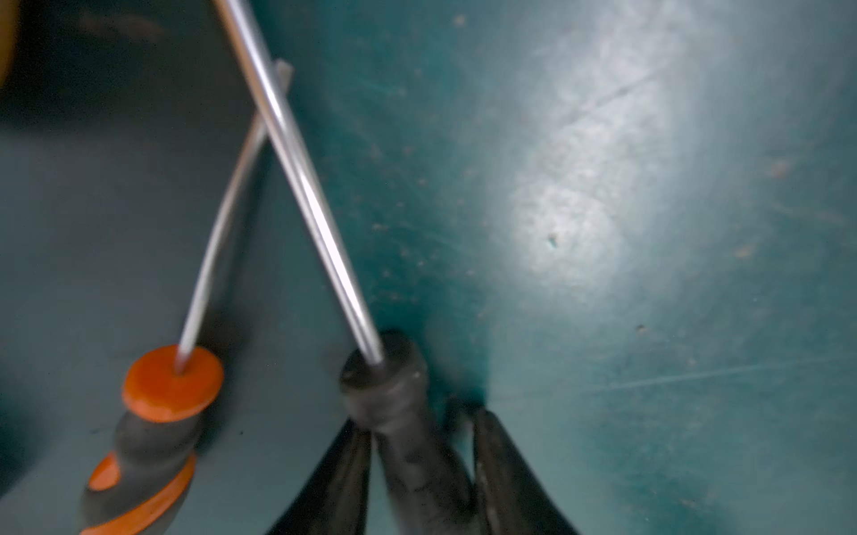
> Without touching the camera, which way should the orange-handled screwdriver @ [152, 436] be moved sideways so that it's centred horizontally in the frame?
right
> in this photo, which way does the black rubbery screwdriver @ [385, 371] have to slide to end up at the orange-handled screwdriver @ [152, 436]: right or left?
left
